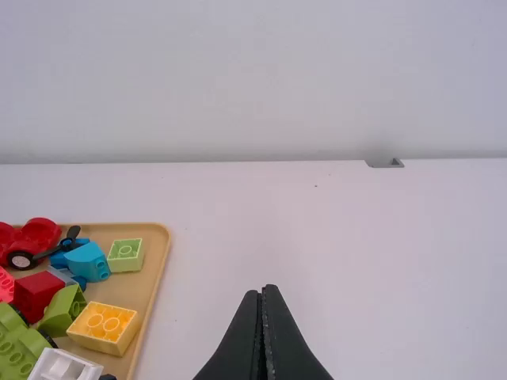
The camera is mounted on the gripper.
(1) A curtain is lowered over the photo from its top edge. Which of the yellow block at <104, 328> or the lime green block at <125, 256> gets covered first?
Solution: The lime green block
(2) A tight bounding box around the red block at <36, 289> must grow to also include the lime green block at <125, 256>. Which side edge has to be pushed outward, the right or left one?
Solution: Right
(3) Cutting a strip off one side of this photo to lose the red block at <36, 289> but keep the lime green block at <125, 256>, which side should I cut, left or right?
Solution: Left
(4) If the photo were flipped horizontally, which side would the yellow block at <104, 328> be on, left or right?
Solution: Right
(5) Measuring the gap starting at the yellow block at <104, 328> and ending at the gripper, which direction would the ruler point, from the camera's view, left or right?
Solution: Right
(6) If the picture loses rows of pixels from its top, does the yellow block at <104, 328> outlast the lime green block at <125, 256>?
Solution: Yes
